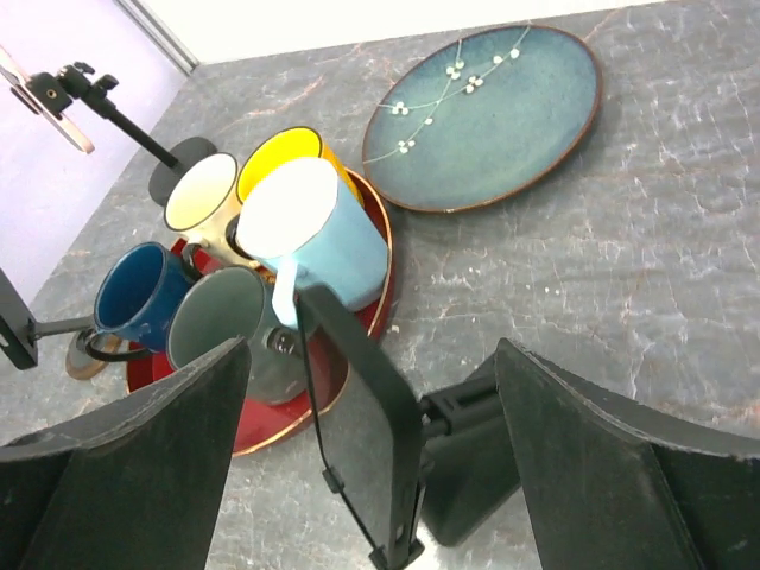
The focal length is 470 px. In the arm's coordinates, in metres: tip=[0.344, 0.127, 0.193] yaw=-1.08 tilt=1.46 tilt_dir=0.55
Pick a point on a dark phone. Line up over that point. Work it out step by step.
Dark phone: at (356, 451)
Going straight down, the gripper lands at: (376, 355)
Offset right in the picture ~ -0.035 m
Offset up in the picture ~ -0.015 m
Picture right, in the arm's axes = (cos(yaw), sin(yaw)) = (cos(-1.08), sin(-1.08)) = (0.471, -0.882)
Picture up, in the arm's axes = (-sin(yaw), cos(yaw)) = (0.882, 0.471)
Move = offset right * picture right + offset up * picture up = -0.035 * (0.471, -0.882) + (-0.015) * (0.882, 0.471) = (-0.030, 0.024) m
New position = tip + move = (0.344, 0.127) + (-0.030, 0.024) = (0.314, 0.151) m
Length of the move = sqrt((-0.030)**2 + 0.024**2) = 0.038 m
Lined up already (within 0.02 m)? 0.038 >= 0.02, so no
